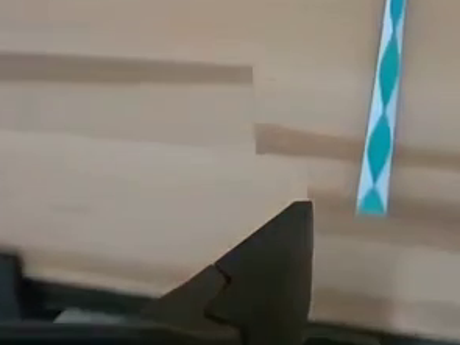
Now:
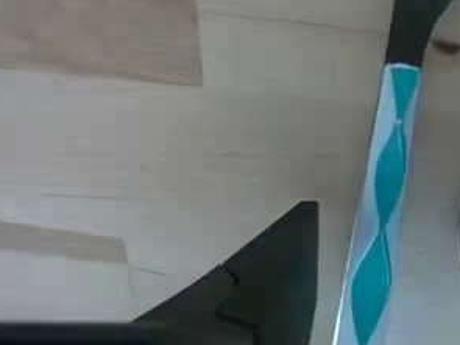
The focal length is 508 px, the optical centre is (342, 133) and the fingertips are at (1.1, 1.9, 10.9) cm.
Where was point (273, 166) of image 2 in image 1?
[340, 15]
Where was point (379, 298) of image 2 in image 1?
[393, 78]
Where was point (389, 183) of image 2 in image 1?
[397, 2]
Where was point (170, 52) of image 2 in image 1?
out of view
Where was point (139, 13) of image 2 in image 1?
out of view
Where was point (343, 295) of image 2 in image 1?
[376, 79]
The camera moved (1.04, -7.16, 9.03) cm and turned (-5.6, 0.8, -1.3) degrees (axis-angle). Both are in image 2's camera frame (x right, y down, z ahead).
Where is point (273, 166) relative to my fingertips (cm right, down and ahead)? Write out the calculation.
Match in image 1: (340, 15)
Lens distortion: small
Corrected for the turn = (340, 15) rotated by (5.6, -0.8, 1.3) degrees = (336, -39)
Disparity in y = -39 − 166 = -205 px
Pixels from centre = -39 − 133 = -172 px
Depth = (focal length × move down − pixels from centre × move ahead) / disparity = (508 × (-7.16) − (-172) × 9.03) / (-205) = (-3637.28 − (-1553.16)) / (-205) = -2084.12 / (-205) = 10.2 cm
Right of the camera = (x − centre x) × depth / focal length = (273 − 342) × 10.2 / 508 = -1.4 cm
Down from the camera = (y − centre y) × depth / focal length = (166 − 133) × 10.2 / 508 = 0.7 cm
From the fingertips = (right, down, depth) − fingertips = (-1.4, 0.7, 10.2) − (1.1, 1.9, 10.9) = (-2.5, -1.2, -0.7) cm
Would closing now pinch that exact spot? maybe
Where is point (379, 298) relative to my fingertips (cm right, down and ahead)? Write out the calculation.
Match in image 1: (393, 78)
Lens distortion: small
Corrected for the turn = (393, 78) rotated by (5.6, -0.8, 1.3) degrees = (388, 28)
Disparity in y = 28 − 298 = -270 px
Pixels from centre = 28 − 133 = -105 px
Depth = (focal length × move down − pixels from centre × move ahead) / disparity = (508 × (-7.16) − (-105) × 9.03) / (-270) = (-3637.28 − (-948.15)) / (-270) = -2689.13 / (-270) = 10.0 cm
Right of the camera = (x − centre x) × depth / focal length = (379 − 342) × 10.0 / 508 = 0.7 cm
Down from the camera = (y − centre y) × depth / focal length = (298 − 133) × 10.0 / 508 = 3.2 cm
From the fingertips = (right, down, depth) − fingertips = (0.7, 3.2, 10.0) − (1.1, 1.9, 10.9) = (-0.4, 1.3, -0.9) cm
Would closing now pinch that exact spot? yes
